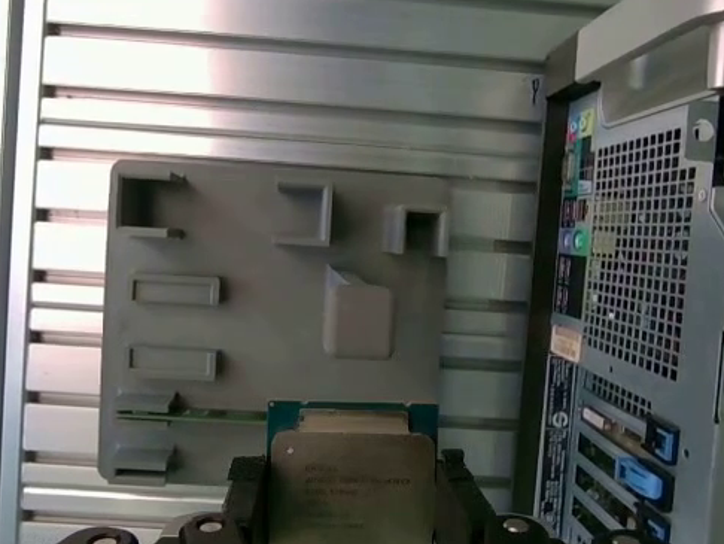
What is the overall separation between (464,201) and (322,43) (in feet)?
0.454

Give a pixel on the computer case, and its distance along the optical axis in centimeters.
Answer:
[647, 227], 29.4 centimeters

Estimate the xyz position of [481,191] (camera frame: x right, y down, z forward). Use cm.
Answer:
(7.9, -5.3, 39.5)

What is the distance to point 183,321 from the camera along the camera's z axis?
1.220 ft

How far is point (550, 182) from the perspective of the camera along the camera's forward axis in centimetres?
38.0

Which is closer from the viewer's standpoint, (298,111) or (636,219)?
(636,219)

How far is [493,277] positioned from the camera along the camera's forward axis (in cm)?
40.0

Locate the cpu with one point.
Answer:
[349,503]

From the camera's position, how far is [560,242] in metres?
0.381

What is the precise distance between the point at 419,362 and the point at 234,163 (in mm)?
177

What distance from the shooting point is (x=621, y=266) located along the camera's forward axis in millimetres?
313

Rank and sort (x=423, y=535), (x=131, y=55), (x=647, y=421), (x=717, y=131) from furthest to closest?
(x=131, y=55) → (x=647, y=421) → (x=717, y=131) → (x=423, y=535)

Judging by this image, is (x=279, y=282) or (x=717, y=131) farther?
(x=279, y=282)

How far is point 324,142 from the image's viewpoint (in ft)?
1.254

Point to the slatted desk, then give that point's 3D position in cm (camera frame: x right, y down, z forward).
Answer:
(288, 49), at (-4.8, -14.4, 37.5)

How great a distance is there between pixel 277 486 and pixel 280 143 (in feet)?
0.878

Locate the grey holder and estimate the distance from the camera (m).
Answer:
[273, 315], 0.379 m

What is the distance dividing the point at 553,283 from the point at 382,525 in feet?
0.868

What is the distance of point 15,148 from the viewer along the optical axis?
0.364 m

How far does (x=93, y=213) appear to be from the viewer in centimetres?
37.1

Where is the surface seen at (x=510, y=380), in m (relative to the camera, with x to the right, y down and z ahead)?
(0.098, 0.072, 0.407)

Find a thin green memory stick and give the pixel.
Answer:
(189, 410)
